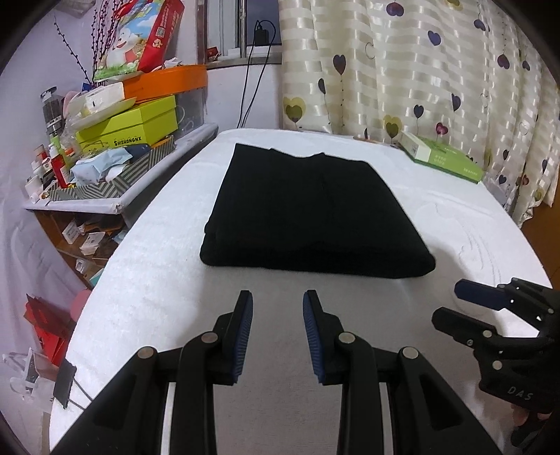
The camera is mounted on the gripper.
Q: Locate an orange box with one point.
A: <168, 82>
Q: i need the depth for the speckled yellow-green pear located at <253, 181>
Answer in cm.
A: not visible
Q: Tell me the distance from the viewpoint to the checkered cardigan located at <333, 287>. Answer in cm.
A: not in frame
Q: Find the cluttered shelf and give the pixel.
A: <116, 203>
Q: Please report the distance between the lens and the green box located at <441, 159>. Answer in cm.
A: 38.2 centimetres
